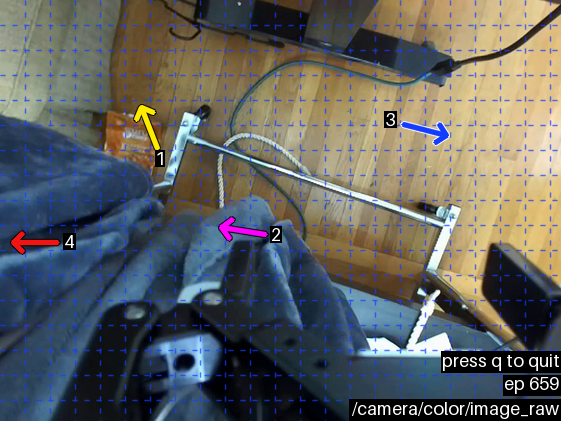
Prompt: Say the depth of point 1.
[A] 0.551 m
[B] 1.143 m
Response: B

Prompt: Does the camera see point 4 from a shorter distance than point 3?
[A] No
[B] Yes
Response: B

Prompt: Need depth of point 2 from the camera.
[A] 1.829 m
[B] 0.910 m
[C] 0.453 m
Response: C

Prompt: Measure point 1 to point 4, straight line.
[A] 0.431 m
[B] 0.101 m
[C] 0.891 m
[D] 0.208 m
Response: C

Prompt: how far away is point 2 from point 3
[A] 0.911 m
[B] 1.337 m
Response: A

